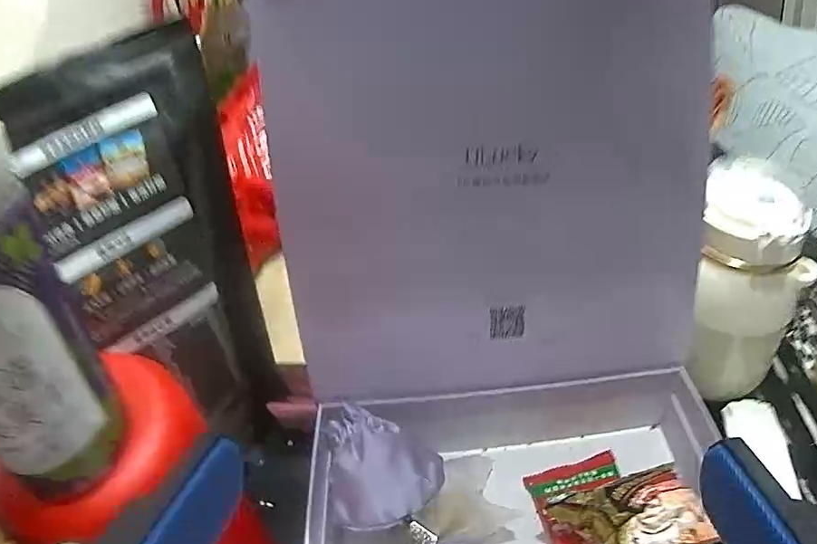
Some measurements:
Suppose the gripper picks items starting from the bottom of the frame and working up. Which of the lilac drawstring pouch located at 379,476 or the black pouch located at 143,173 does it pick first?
the lilac drawstring pouch
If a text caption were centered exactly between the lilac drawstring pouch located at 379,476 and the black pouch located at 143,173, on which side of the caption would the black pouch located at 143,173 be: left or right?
left
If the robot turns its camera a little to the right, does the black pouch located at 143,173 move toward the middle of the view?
no
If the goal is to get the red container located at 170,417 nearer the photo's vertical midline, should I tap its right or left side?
left
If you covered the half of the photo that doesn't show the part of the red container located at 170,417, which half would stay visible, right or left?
left
